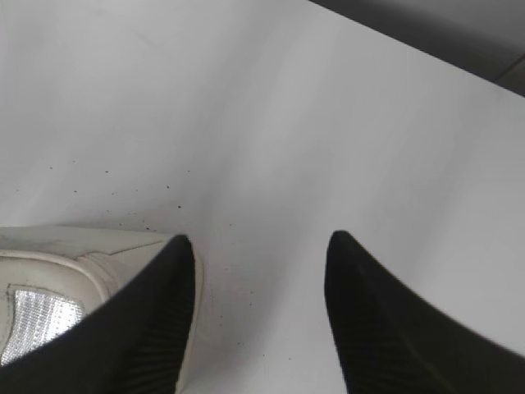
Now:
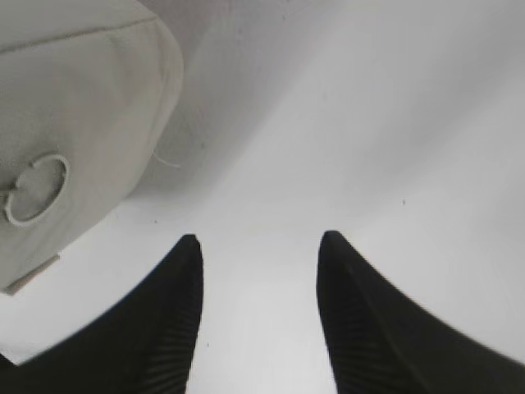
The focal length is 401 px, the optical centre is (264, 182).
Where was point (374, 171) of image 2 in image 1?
out of view
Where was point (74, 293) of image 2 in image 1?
out of view
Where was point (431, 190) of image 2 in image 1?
out of view
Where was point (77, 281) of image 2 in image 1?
out of view
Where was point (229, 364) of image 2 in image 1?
out of view
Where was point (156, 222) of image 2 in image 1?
out of view
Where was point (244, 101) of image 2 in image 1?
[229, 359]
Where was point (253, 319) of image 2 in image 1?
out of view
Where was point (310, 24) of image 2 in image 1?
[268, 299]
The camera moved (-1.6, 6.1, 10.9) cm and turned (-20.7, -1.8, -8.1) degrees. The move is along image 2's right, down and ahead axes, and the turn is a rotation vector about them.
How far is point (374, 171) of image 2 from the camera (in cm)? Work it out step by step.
Same point in image 1: out of view, so can't triangulate
Depth: about 23.0 cm
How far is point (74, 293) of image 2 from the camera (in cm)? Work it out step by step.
Same point in image 1: out of view, so can't triangulate
Depth: about 30.2 cm
